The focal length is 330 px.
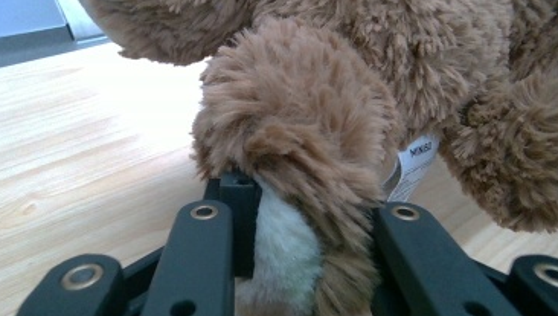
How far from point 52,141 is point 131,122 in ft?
0.219

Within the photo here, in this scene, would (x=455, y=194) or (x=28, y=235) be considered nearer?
(x=28, y=235)

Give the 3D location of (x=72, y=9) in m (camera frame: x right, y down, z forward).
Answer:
(-1.037, -0.742, 1.628)

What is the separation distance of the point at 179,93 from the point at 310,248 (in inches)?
11.42

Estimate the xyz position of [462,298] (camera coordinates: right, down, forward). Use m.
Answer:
(0.030, 0.023, 0.054)

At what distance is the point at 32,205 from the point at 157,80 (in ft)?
0.563

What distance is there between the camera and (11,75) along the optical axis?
13.12 inches

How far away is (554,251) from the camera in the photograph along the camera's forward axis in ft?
0.818

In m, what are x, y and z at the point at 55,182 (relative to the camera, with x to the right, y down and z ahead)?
(-0.174, 0.019, 0.248)

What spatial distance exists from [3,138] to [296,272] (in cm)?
31.4

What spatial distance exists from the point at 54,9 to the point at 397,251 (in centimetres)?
185.9

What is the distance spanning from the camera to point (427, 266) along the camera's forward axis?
61mm

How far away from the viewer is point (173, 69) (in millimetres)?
362

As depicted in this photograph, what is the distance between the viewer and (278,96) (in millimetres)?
84

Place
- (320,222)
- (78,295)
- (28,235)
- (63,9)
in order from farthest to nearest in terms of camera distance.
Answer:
(63,9) > (28,235) > (320,222) > (78,295)

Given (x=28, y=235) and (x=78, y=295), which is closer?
(x=78, y=295)

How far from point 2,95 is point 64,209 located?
17.1 centimetres

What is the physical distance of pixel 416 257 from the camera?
0.209 feet

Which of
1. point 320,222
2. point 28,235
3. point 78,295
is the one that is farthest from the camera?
point 28,235

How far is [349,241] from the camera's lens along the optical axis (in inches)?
3.06

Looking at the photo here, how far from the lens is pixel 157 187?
254 mm

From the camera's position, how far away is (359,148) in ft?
0.276

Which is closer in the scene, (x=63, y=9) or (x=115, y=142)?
(x=115, y=142)
